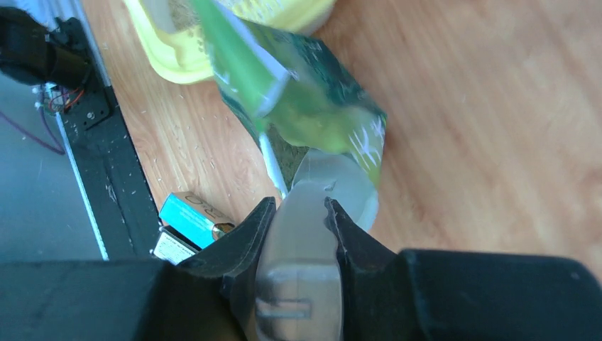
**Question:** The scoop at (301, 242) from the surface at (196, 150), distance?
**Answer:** Roughly 41.6 centimetres.

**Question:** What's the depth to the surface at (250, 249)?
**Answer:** Somewhere near 8.6 centimetres.

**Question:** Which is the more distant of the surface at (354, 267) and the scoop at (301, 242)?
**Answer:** I think the scoop at (301, 242).

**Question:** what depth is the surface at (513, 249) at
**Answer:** Looks like 35.7 centimetres.

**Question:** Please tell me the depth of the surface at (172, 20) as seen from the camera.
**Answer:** Roughly 39.3 centimetres.

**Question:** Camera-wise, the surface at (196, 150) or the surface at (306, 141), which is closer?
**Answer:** The surface at (306, 141) is closest.

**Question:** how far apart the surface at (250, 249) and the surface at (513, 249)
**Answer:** Looks like 38.9 centimetres.

